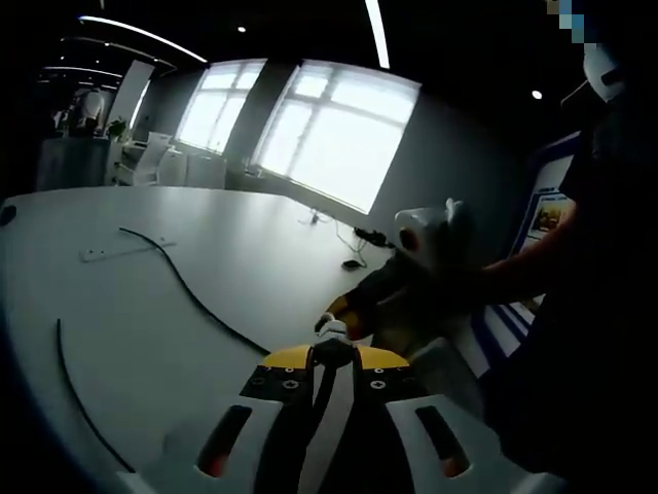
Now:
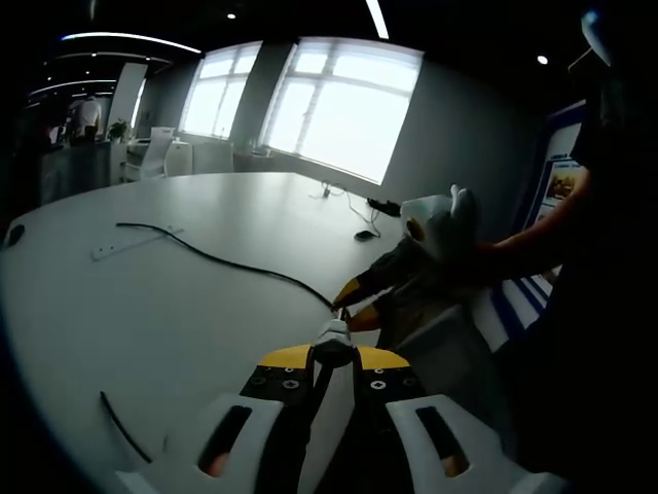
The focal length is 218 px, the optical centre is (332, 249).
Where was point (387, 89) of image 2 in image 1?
[381, 118]
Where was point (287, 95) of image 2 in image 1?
[284, 116]
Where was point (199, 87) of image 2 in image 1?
[200, 98]
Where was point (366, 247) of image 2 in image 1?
[352, 275]
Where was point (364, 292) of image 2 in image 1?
moved
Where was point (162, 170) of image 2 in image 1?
[155, 177]
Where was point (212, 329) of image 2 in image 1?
[196, 348]
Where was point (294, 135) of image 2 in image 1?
[287, 157]
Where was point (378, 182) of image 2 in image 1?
[366, 212]
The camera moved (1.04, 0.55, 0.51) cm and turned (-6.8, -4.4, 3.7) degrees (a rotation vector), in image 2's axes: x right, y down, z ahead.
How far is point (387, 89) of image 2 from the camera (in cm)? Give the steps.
Match in image 1: (381, 118)
Lens distortion: too large to triangulate
Depth by eye ≈ 194.2 cm
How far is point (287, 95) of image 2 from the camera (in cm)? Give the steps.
Match in image 1: (284, 116)
Lens distortion: too large to triangulate
Depth by eye ≈ 240.7 cm
